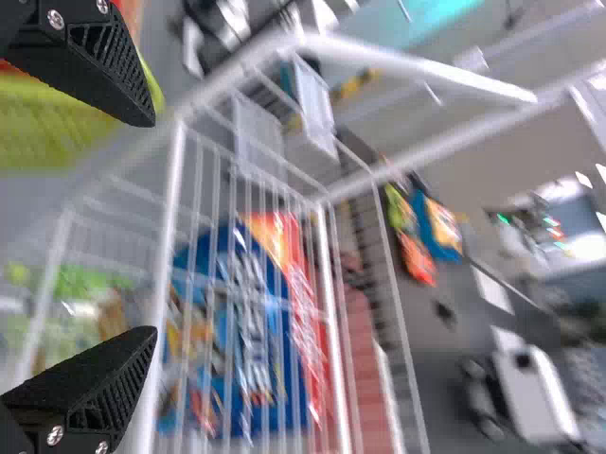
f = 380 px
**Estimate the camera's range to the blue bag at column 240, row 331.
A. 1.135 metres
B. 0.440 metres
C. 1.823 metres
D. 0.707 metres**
B

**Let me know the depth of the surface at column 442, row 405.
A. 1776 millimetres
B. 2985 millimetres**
B

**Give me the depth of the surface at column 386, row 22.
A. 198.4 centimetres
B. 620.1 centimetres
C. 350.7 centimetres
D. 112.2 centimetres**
A

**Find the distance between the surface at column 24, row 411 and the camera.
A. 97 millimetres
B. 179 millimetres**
A

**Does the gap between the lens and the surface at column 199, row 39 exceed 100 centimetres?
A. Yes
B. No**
A

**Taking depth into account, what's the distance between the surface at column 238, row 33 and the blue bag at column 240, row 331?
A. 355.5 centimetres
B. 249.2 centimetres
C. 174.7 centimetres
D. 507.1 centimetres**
B

